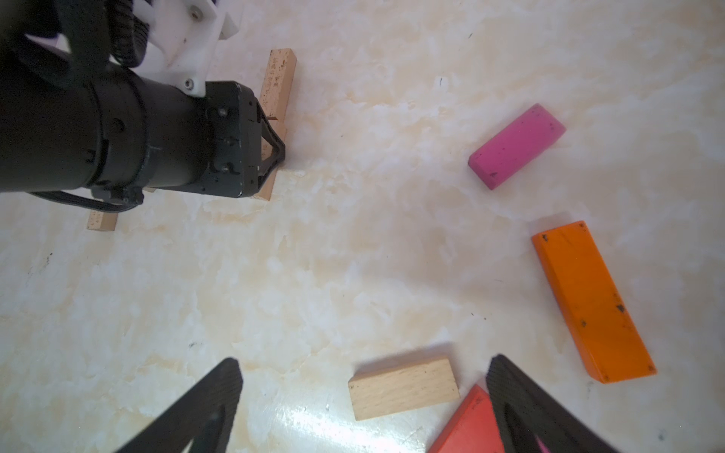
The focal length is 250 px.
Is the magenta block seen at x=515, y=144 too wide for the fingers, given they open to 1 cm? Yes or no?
Yes.
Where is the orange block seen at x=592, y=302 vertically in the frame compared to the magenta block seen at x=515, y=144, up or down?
Down.
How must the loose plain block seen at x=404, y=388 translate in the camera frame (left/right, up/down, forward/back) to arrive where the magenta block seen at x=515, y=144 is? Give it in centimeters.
Right 8 cm; up 16 cm; forward 1 cm.
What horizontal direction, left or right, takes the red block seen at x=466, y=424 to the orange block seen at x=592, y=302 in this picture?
Right.
